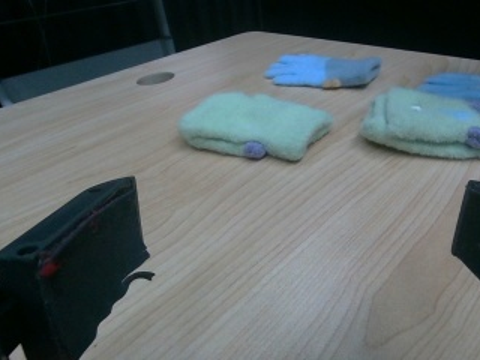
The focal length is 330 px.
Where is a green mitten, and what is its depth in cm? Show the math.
Location: (239, 123)
Opposite edges: (187, 114), (321, 137)
Size in pixels = sqrt((321 - 187)**2 + (137 - 114)**2) = 136 px
True size ~ 11.0 cm
Distance from the camera = focal length * true size / size in pixels = 330 * 11.0 / 136 = 26.7 cm
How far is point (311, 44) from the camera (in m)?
0.49
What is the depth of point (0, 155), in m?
0.29
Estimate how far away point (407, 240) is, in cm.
16.8
